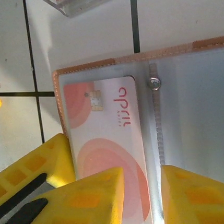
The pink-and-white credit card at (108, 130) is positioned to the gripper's left.
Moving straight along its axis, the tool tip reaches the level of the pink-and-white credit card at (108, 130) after 0.03 metres.
